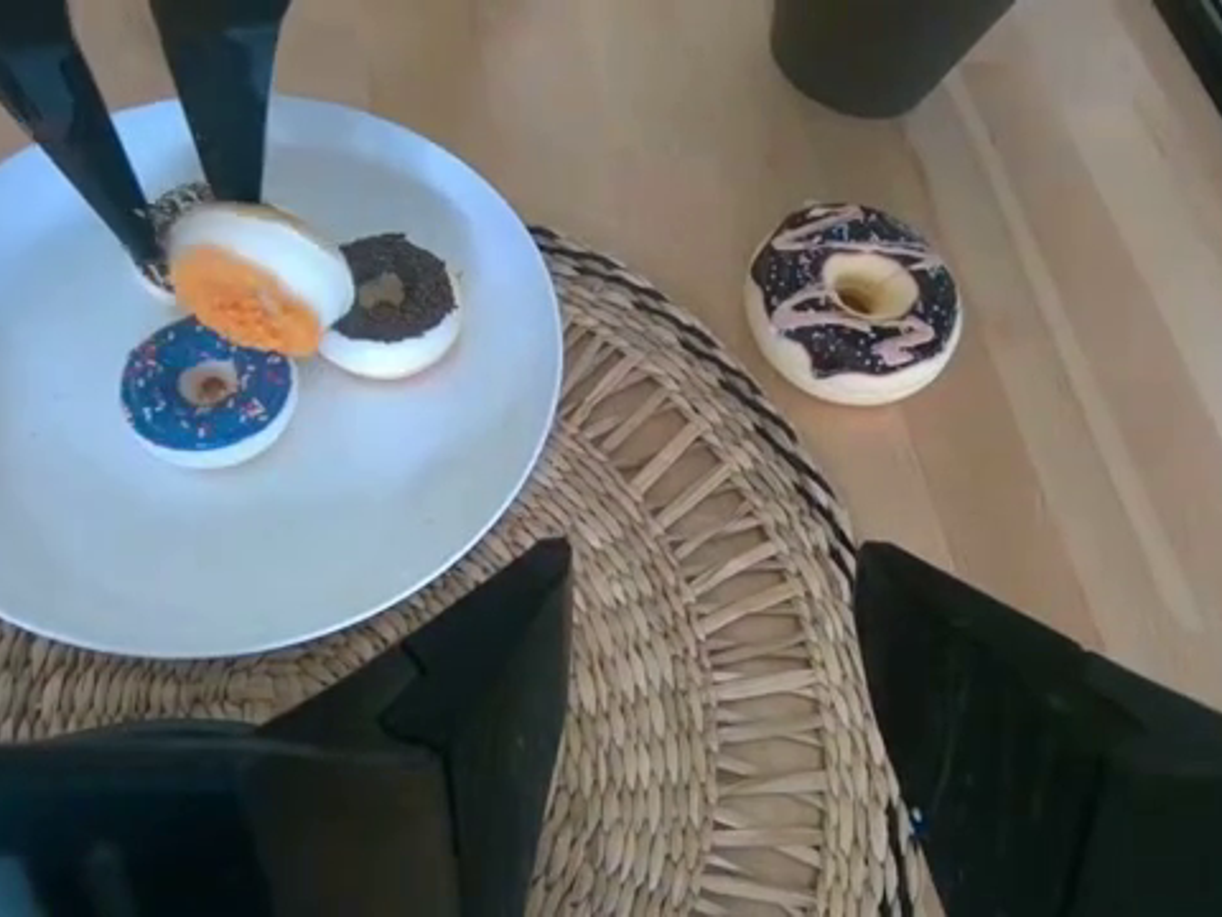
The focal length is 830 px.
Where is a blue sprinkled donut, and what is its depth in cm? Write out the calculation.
Pixel: (212, 396)
Endpoints: (124, 366), (280, 430)
Size in the image = √((280 − 124)² + (430 − 366)²) = 169 px
Real size ≈ 4.8 cm
Distance from the camera = focal length × real size / size in the image = 830 × 4.8 / 169 = 23.6 cm
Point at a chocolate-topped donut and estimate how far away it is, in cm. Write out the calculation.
Pixel: (851, 284)
Endpoints: (769, 240), (936, 373)
Size in the image = √((936 − 769)² + (373 − 240)²) = 213 px
Real size ≈ 7.8 cm
Distance from the camera = focal length × real size / size in the image = 830 × 7.8 / 213 = 30.4 cm
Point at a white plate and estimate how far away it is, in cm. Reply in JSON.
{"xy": [143, 559], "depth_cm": 23.9}
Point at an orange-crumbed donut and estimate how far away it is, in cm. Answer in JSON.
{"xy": [232, 294], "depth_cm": 21.5}
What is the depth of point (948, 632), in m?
0.080
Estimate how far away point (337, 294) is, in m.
0.222
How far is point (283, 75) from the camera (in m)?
0.335
